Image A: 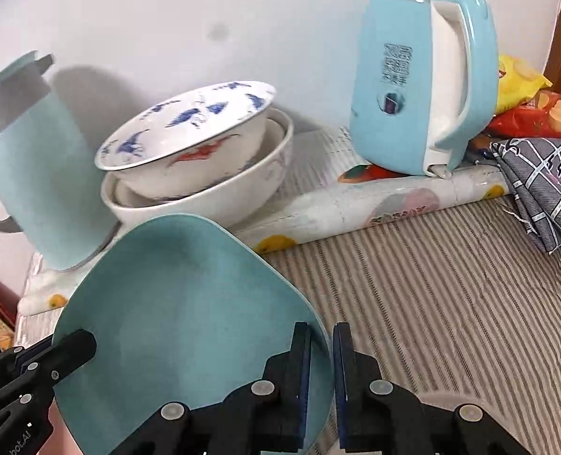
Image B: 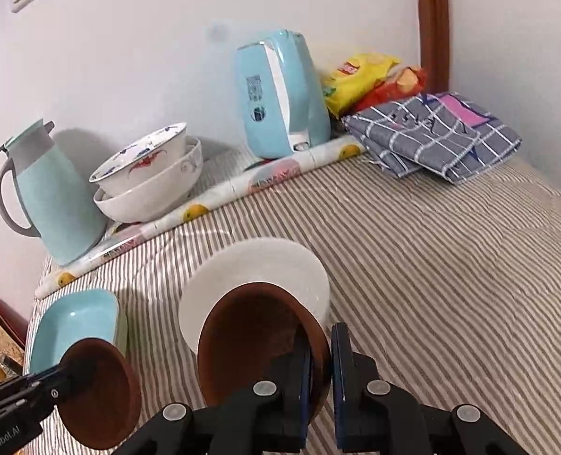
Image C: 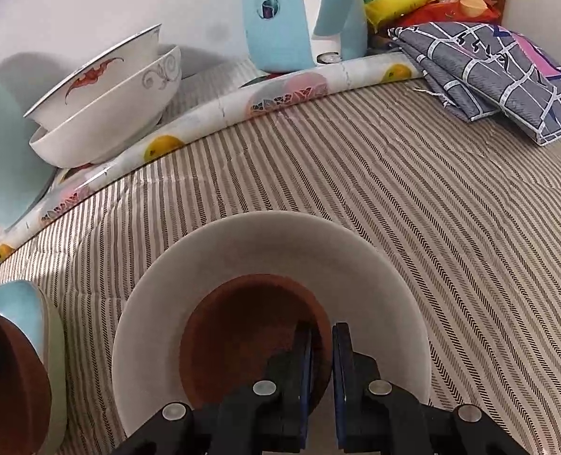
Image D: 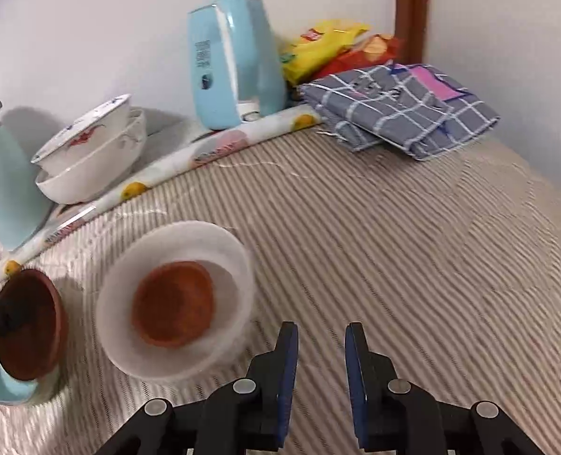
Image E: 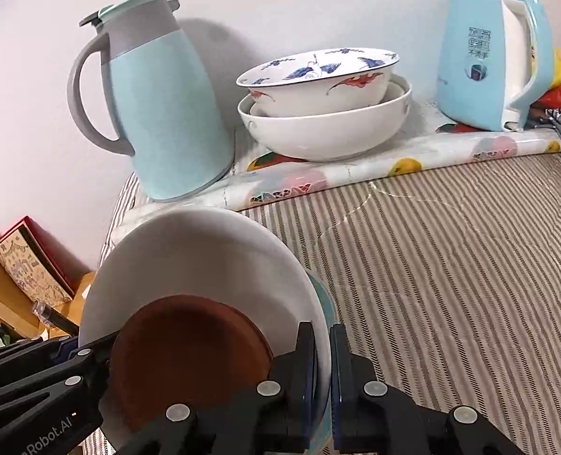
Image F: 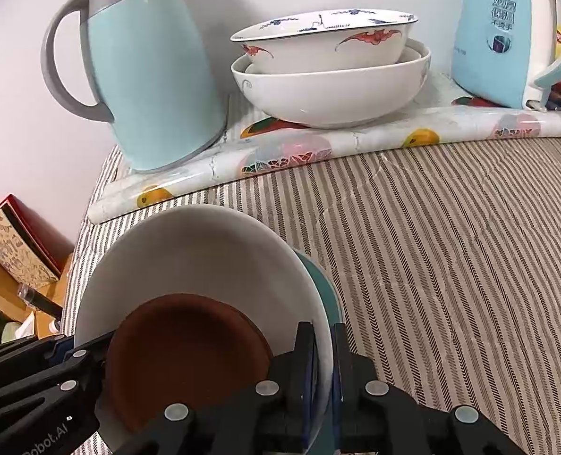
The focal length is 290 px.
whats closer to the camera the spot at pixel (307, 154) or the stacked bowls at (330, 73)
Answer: the stacked bowls at (330, 73)
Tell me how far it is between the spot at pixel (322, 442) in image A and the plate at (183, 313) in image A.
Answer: approx. 0.124 m
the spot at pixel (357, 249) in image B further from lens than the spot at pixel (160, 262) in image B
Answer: no
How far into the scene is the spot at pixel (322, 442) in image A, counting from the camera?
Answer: approx. 0.153 m
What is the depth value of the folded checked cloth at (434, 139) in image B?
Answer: approx. 0.365 m
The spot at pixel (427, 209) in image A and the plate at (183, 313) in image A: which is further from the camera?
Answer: the spot at pixel (427, 209) in image A
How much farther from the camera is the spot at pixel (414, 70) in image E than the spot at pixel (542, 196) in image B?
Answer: 0.076 m
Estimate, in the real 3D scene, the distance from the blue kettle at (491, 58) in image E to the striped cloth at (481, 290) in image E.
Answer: approx. 0.281 m
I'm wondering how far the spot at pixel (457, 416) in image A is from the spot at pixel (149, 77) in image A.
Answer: approx. 0.389 m
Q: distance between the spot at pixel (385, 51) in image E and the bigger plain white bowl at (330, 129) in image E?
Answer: approx. 0.152 m
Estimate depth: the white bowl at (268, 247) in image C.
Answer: approx. 0.127 m
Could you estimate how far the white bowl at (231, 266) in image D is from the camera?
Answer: approx. 0.201 m
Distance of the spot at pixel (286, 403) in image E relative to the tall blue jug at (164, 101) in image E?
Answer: approx. 0.282 m
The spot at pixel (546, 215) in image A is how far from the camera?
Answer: approx. 0.212 m
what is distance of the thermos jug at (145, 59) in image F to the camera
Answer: approx. 0.202 m
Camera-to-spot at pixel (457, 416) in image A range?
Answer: approx. 0.053 m
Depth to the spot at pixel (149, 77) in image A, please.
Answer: approx. 0.291 m
